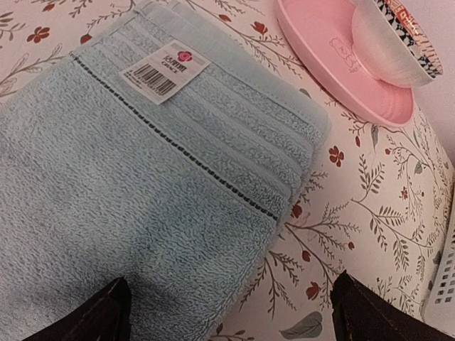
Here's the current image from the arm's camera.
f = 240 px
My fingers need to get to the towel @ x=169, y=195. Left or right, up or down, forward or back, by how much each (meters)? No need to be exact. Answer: left 0.03 meters, then up 0.03 meters, then forward 0.03 meters
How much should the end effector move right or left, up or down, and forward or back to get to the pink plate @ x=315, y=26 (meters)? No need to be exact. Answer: right 0.09 meters, then up 0.13 meters, then forward 0.19 meters
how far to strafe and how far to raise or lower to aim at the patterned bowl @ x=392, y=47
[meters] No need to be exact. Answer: right 0.15 meters, then up 0.12 meters
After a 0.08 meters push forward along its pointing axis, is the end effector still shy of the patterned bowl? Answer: yep
